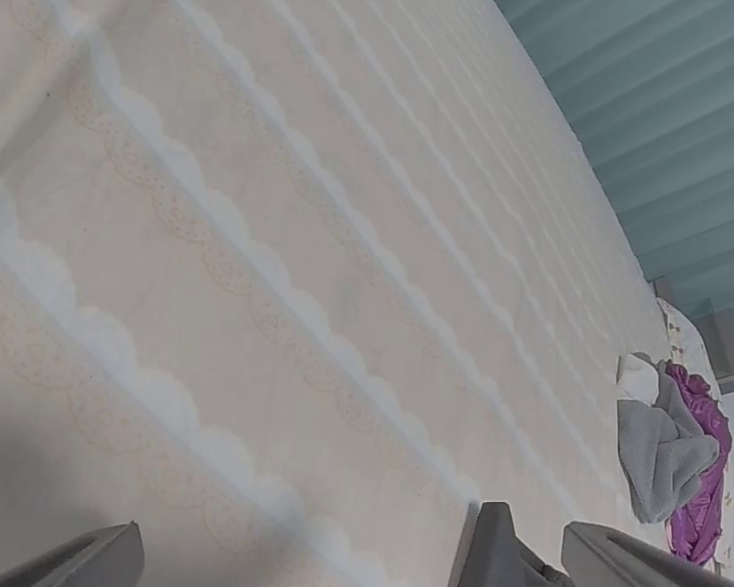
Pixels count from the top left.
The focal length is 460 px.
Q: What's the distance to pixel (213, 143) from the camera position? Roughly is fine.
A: 20 cm.
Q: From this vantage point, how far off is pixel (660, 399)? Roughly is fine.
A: 63 cm.
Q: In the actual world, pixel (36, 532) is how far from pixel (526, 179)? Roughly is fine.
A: 59 cm.
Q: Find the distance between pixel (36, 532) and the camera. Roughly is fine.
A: 10 cm.
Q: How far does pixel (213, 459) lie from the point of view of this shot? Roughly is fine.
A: 15 cm.
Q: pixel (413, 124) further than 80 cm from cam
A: No.
